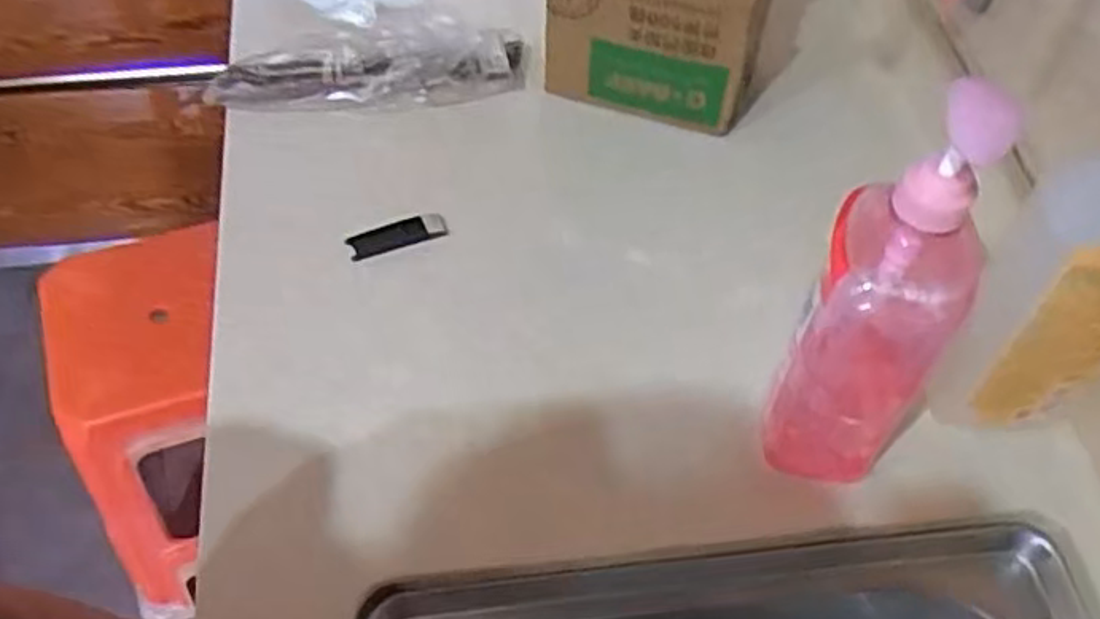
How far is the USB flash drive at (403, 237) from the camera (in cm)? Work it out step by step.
Opposite edges: (350, 251), (445, 221)
Actual size ≈ 7.5 cm
Apparent size = √((445 − 350)² + (251 − 221)²) = 100 px
Focal length ≈ 930 px
Depth = focal length × actual size / apparent size = 930 × 7.5 / 100 = 69.8 cm
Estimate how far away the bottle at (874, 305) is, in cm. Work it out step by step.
Opposite edges: (972, 77), (823, 482)
Actual size ≈ 23.3 cm
Apparent size = √((972 − 823)² + (482 − 77)²) = 432 px
Depth = focal length × actual size / apparent size = 930 × 23.3 / 432 = 50.2 cm
